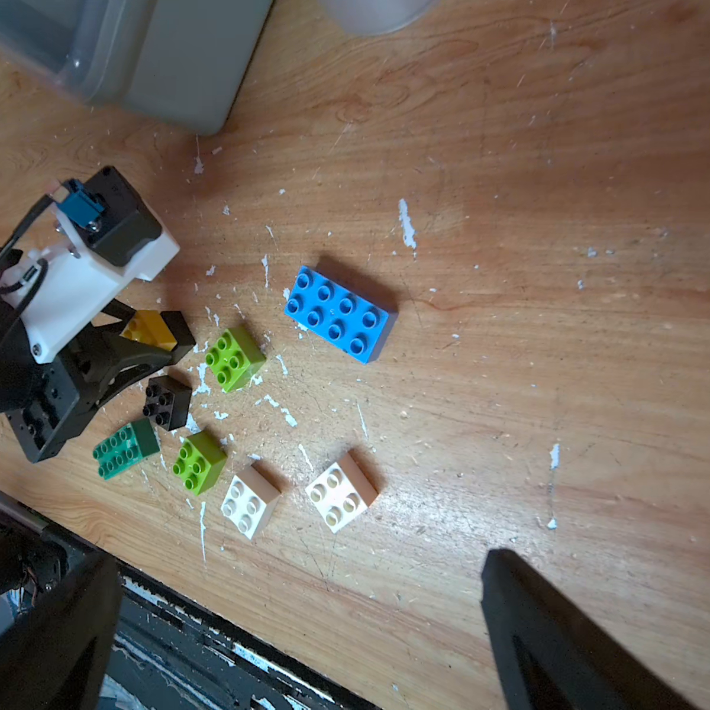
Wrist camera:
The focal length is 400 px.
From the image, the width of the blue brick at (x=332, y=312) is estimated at 30 millimeters.
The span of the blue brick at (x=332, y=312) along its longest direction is 66 millimeters.
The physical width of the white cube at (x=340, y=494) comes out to 37 millimeters.
